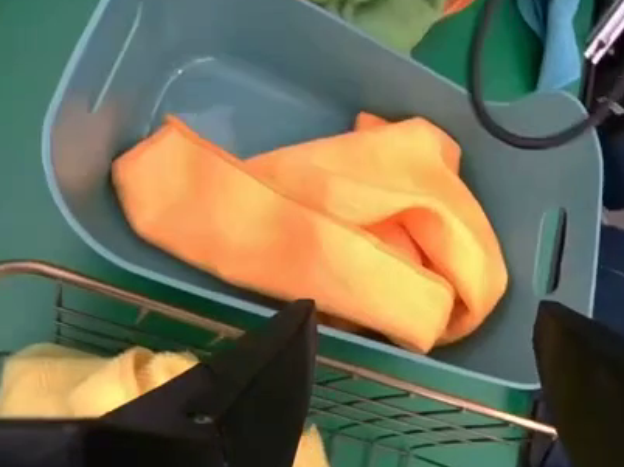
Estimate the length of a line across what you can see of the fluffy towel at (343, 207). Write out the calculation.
Real size ≈ 22.9 cm
Endpoints: (152, 136), (503, 266)
Apparent size = √((503 - 152)² + (266 - 136)²) = 374 px
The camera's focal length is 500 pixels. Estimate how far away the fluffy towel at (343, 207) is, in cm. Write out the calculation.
Depth = focal length · real size / apparent size = 500 · 22.9 / 374 = 30.6 cm
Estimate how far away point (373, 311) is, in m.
0.279
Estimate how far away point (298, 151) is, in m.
0.312
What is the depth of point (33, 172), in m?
0.277
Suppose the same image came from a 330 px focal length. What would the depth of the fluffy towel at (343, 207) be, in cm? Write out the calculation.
Depth = focal length · real size / apparent size = 330 · 22.9 / 374 = 20.2 cm
